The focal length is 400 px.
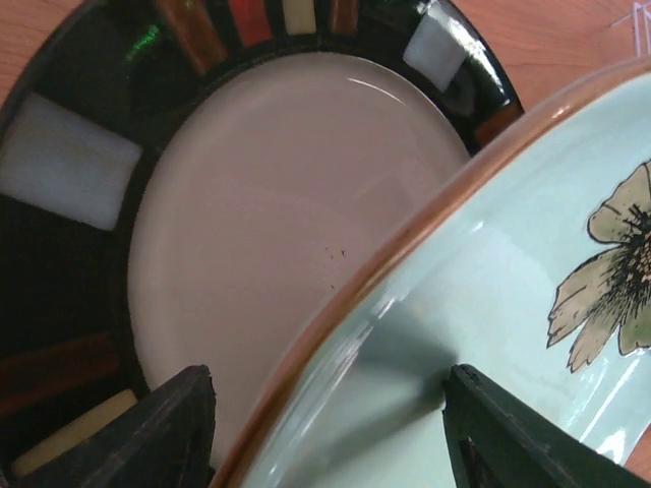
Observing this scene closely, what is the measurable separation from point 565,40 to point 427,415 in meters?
0.337

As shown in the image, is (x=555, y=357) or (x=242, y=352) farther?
(x=242, y=352)

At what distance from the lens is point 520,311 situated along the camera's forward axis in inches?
4.06

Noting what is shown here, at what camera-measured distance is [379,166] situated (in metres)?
0.193

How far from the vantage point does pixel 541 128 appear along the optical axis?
0.070 meters

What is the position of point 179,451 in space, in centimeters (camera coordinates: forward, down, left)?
(7.5, 3.9, 2.7)

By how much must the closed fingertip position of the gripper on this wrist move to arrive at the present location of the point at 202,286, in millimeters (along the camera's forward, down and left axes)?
(49, -20, 44)

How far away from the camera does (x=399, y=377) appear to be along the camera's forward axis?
0.088m

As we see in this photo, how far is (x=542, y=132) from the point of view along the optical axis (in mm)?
70

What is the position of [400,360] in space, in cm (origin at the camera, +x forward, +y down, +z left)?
(8.6, 2.5, -1.7)

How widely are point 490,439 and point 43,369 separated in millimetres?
121

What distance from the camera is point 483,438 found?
0.070 m

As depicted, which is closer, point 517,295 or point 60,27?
point 517,295

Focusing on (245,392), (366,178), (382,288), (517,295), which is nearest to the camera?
(382,288)

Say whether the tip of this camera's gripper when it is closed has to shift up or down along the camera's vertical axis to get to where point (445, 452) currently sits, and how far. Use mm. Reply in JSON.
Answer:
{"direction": "down", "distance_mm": 23}

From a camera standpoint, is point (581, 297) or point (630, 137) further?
point (581, 297)

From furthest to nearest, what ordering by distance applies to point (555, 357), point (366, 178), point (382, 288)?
point (366, 178) → point (555, 357) → point (382, 288)

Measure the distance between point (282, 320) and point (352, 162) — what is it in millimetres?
79

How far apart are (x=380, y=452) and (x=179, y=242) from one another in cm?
9.4

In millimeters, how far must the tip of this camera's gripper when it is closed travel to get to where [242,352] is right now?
63

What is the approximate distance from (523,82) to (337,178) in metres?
0.181

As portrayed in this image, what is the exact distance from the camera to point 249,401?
14.9 centimetres

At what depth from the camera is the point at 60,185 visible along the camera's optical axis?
12.3 centimetres

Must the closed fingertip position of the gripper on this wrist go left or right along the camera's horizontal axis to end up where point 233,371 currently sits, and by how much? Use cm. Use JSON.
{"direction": "left", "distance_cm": 3.4}

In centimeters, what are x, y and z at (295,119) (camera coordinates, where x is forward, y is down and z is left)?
(17.1, -5.4, 1.1)

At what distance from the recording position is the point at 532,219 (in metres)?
0.089

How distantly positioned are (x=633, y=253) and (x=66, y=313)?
17.3 cm
